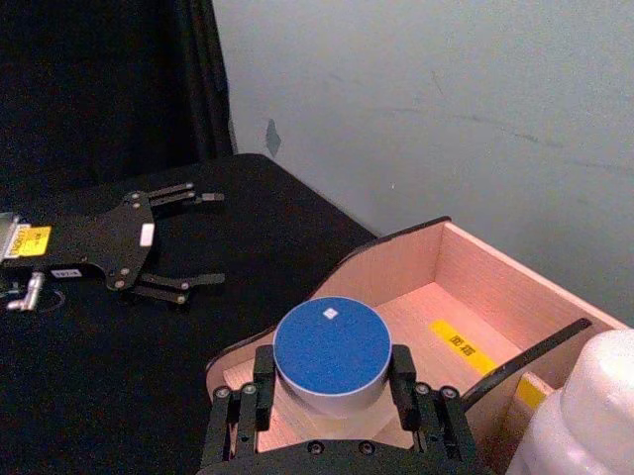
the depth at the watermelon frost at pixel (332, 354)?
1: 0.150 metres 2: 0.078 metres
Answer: 1
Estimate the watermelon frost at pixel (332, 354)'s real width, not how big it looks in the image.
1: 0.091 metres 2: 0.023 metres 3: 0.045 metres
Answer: 3
